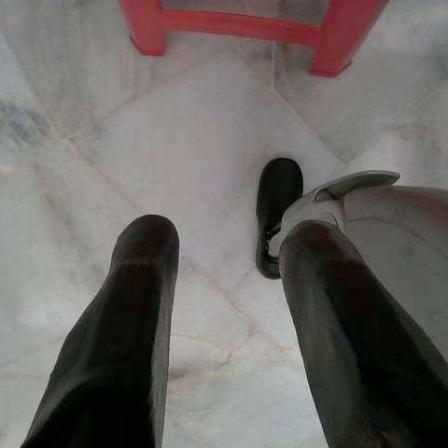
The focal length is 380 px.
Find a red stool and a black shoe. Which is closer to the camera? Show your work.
Red stool: at (350, 19), depth ≈ 41.2 cm
Black shoe: at (281, 179), depth ≈ 60.8 cm
Compare the depths: 41.2 < 60.8
Answer: red stool
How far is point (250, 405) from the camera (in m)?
0.694
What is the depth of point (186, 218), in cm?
65.1
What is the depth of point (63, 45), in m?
0.624
